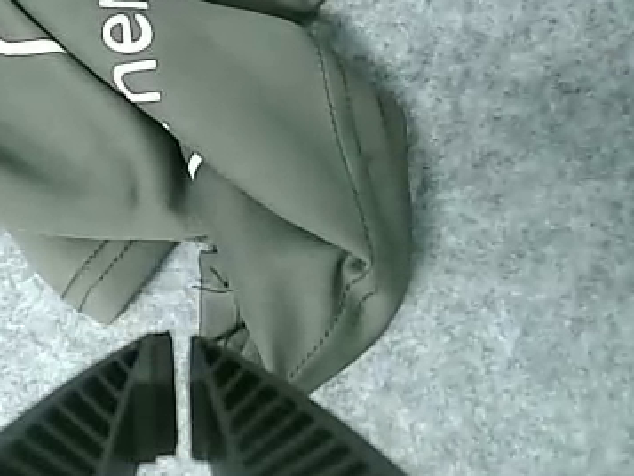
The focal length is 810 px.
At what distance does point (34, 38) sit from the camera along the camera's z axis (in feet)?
0.59

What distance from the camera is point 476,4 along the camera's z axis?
21.4 cm

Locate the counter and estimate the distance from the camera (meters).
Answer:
(615, 235), 0.226 meters

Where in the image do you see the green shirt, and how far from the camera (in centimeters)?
(153, 77), 18.2 centimeters

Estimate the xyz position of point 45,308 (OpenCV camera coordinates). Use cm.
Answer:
(-7.4, 1.9, 21.4)

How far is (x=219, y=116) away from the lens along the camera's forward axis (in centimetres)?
18.4

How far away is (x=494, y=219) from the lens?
22.3 cm

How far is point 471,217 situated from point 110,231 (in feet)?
0.31

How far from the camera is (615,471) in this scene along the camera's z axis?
234 mm

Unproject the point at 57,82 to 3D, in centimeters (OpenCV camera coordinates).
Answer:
(-6.1, -3.6, 18.3)

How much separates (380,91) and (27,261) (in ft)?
0.34

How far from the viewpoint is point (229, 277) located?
192 millimetres

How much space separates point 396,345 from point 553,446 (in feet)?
0.16

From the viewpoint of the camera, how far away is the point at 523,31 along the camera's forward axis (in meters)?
0.22

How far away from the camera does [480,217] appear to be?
0.22 meters
